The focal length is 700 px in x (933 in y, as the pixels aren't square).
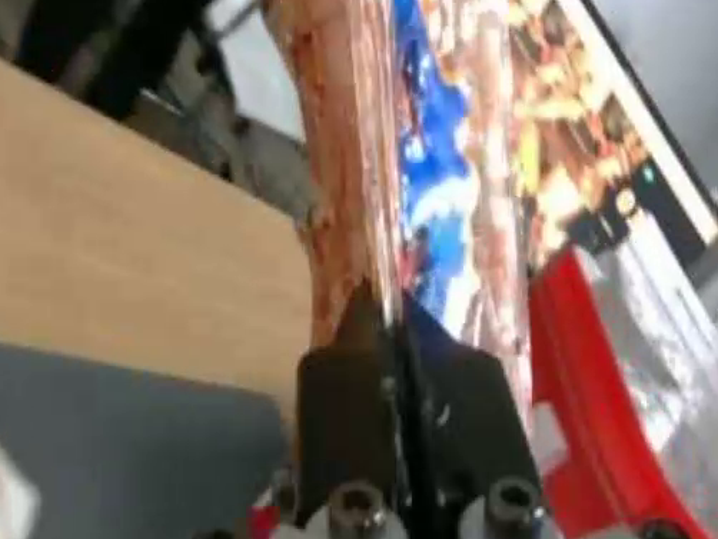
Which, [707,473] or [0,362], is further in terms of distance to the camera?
[707,473]

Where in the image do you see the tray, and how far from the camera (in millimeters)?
(385, 36), 141 millimeters

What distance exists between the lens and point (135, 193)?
66.4cm

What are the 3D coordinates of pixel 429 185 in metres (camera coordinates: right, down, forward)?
(0.016, -0.014, 0.158)

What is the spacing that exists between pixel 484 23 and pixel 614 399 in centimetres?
23.3

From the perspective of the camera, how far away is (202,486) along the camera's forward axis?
50.1 centimetres

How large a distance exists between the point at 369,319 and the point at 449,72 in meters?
0.053

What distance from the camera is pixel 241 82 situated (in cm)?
213.4

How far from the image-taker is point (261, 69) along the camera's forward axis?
225.6 cm

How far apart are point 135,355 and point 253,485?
0.396ft

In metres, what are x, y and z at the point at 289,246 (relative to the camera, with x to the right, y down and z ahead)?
(-0.087, -0.021, 0.877)

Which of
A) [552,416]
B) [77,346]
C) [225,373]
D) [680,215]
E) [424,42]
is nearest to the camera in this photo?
[424,42]

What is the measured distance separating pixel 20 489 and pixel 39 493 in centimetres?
2.1

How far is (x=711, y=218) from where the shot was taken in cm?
141.0

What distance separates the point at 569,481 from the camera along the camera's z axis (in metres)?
0.348

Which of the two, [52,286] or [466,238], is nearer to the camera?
[466,238]

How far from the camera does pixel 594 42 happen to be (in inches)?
57.71

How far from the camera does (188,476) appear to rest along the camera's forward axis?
0.495m
